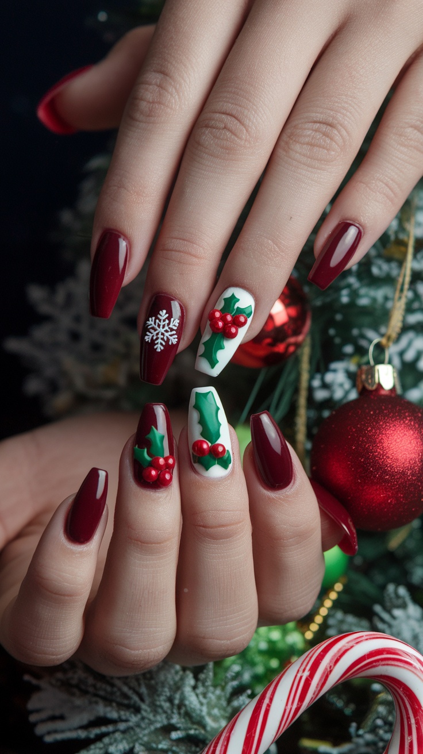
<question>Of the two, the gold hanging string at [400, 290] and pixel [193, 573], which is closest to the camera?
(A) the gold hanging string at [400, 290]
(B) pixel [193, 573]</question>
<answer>B</answer>
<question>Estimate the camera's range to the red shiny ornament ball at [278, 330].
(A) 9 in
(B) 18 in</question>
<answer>A</answer>
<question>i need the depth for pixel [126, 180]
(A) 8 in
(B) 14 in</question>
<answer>A</answer>
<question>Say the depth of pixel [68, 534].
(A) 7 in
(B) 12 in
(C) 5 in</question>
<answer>A</answer>
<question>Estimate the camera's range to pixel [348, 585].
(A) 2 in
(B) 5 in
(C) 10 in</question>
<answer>C</answer>
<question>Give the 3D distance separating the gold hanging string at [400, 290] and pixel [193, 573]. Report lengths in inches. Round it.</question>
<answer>5 in</answer>
